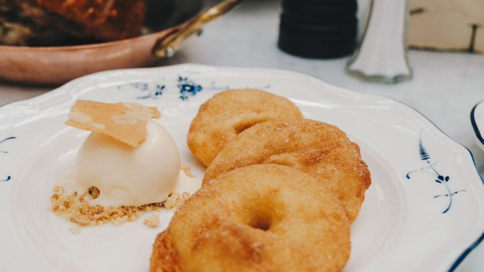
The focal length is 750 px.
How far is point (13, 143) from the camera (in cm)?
40.6
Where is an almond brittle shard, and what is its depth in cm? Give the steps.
Pixel: (113, 119)
Edge pixels: (69, 114), (159, 117)
Span in pixels = sqrt((159 - 69)^2 + (117 - 114)^2) = 90 px
True span ≈ 4.5 cm
Depth = focal length * true span / span in pixels = 750 * 4.5 / 90 = 37.5 cm
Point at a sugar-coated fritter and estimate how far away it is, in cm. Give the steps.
Pixel: (254, 236)
Edge pixels: (151, 254), (348, 220)
Span in pixels = sqrt((348 - 151)^2 + (254 - 220)^2) = 200 px
True span ≈ 8.4 cm
Depth = focal length * true span / span in pixels = 750 * 8.4 / 200 = 31.5 cm
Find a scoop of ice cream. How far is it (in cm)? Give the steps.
Pixel: (129, 167)
Edge pixels: (75, 171), (180, 164)
Span in pixels = sqrt((180 - 75)^2 + (171 - 164)^2) = 105 px
True span ≈ 5.3 cm
Depth = focal length * true span / span in pixels = 750 * 5.3 / 105 = 37.9 cm
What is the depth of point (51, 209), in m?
0.375
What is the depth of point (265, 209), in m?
0.331
